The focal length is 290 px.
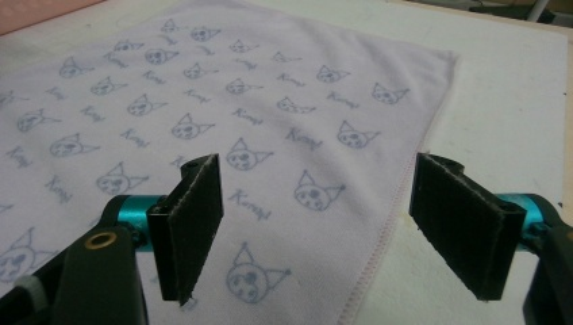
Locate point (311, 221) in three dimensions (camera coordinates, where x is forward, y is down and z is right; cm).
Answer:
(16.4, 3.3, 1.4)

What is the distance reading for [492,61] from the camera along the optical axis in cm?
27.4

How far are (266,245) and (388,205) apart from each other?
73mm

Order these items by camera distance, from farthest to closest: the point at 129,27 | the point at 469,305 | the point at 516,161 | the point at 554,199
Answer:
the point at 129,27
the point at 516,161
the point at 554,199
the point at 469,305

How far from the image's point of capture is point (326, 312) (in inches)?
5.18

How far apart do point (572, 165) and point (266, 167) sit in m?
0.195

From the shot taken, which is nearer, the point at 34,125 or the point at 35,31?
the point at 34,125

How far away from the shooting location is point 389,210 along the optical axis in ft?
0.546

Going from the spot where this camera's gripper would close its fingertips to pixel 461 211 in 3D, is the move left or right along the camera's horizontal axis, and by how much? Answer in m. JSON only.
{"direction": "right", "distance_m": 0.037}

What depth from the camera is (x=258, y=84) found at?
0.259 m

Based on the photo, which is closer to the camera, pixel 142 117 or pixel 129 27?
pixel 142 117

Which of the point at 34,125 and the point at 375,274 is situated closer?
the point at 375,274

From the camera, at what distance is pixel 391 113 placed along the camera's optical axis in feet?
0.741

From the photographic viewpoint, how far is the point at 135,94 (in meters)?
0.256

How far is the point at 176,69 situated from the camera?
0.281 m

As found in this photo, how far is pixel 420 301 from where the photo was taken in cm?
13.3

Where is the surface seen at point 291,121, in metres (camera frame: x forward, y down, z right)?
(0.223, -0.031, 0.004)

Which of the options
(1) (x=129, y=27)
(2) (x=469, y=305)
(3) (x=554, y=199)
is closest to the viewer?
(2) (x=469, y=305)

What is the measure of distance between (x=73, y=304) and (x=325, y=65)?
266mm

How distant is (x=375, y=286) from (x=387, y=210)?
45mm

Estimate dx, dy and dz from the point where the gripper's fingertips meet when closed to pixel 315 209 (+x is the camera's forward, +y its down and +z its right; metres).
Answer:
(0.057, 0.020, 0.008)

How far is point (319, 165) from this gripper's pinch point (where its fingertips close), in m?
0.080

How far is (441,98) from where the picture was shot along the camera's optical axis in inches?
9.33

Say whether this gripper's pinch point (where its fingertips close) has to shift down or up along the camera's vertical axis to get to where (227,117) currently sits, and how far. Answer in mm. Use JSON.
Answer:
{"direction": "up", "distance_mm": 41}

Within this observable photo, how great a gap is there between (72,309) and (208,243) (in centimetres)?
4.6

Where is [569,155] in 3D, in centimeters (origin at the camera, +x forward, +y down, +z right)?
(19.2, -0.5, 18.7)

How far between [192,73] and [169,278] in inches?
9.42
